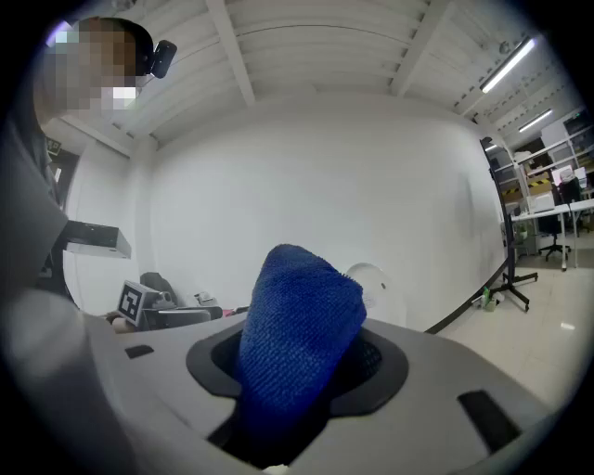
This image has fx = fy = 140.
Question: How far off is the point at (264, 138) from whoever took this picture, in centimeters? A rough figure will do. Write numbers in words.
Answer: ninety-four centimetres

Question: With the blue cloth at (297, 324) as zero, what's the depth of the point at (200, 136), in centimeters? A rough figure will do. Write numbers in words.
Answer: ninety-four centimetres

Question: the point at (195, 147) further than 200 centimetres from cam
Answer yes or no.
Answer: no

